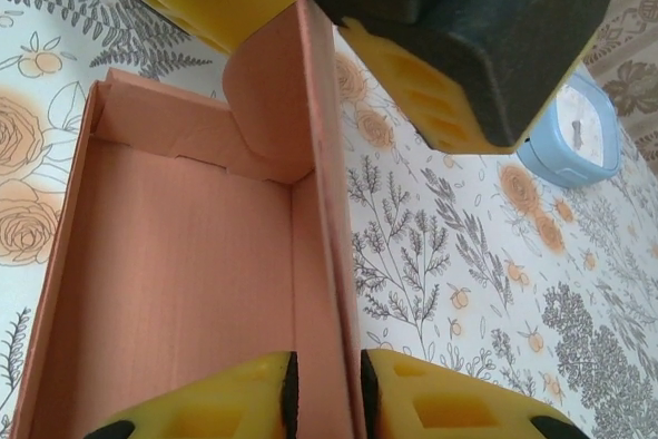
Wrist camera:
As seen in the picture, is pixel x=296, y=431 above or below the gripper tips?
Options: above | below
below
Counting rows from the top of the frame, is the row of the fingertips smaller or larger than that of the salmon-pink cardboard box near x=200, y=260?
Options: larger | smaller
larger
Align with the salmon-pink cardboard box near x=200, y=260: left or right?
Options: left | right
left
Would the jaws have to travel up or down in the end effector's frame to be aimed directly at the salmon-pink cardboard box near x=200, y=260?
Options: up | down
down
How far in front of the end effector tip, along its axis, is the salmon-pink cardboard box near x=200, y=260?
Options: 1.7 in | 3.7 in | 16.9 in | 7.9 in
3.7 in
